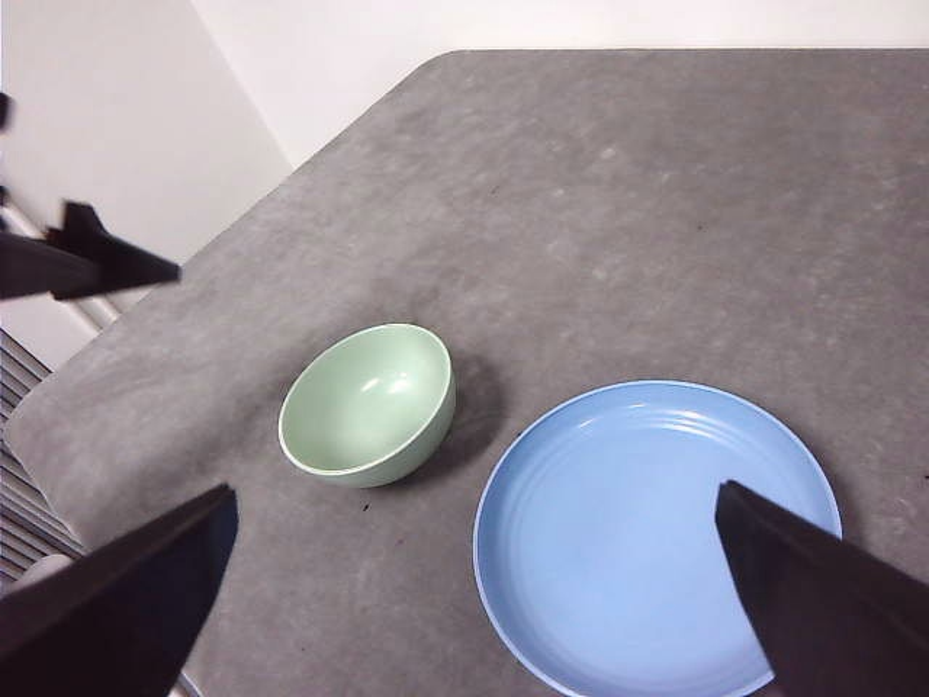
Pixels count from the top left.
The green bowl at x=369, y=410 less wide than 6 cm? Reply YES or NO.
NO

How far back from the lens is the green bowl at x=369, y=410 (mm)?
The camera is 526 mm from the green bowl at x=369, y=410.

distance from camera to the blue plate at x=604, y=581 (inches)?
Its depth is about 14.7 in.

